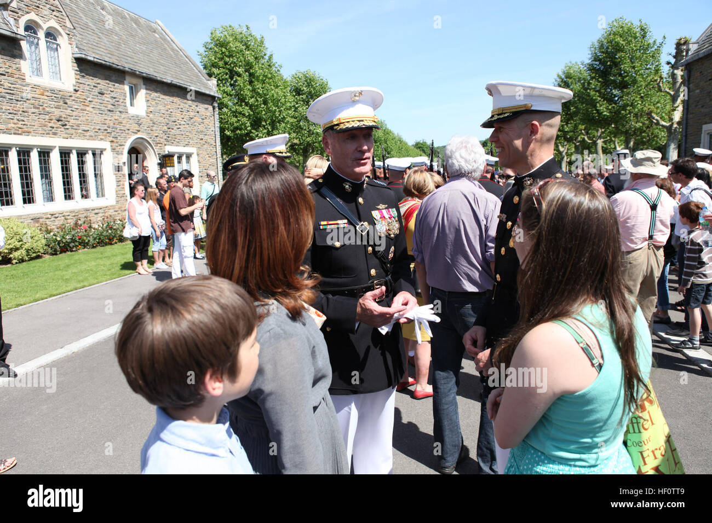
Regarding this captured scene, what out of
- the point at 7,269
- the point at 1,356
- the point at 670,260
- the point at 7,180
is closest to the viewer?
the point at 1,356

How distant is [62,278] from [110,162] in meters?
9.47

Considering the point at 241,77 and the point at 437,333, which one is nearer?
the point at 437,333

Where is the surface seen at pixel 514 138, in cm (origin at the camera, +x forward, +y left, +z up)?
(246, -87, 68)

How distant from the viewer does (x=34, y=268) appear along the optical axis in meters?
11.5

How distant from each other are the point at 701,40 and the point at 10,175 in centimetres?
2800

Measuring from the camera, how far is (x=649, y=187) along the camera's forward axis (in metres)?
4.88

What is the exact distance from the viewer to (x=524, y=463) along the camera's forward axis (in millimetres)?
1545

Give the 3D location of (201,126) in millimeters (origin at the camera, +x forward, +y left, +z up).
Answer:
(23906, 8216, 7223)

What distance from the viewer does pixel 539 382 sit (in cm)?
133

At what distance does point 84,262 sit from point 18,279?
2293 mm

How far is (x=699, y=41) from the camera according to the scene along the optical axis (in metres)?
20.2

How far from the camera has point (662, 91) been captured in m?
29.5

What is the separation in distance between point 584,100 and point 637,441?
34597mm

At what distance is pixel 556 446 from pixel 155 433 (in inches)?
48.2

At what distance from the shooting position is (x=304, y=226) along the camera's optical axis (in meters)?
1.59

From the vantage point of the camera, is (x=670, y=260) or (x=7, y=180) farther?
(x=7, y=180)

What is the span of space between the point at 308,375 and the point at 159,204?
484 inches

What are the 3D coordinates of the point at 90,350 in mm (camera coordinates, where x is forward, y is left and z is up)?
(5938, 3519, -1178)

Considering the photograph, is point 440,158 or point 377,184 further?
point 440,158

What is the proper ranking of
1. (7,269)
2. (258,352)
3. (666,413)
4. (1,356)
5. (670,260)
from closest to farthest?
(258,352)
(666,413)
(1,356)
(670,260)
(7,269)

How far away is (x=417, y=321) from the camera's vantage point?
2.60m

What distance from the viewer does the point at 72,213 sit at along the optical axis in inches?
635
